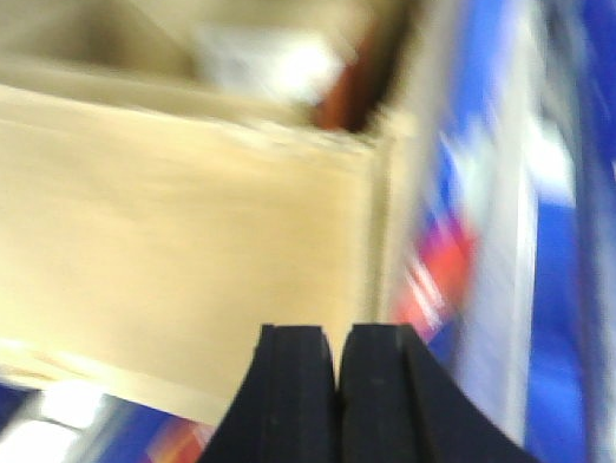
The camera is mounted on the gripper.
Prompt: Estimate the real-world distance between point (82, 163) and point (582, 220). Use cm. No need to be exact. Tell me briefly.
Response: From point (82, 163) to point (582, 220) it is 41 centimetres.

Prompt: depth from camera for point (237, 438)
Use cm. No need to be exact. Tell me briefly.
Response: The z-distance from the camera to point (237, 438) is 8 centimetres.

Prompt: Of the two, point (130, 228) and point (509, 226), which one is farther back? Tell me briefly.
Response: When point (130, 228) and point (509, 226) are compared by camera distance, the farther is point (509, 226).

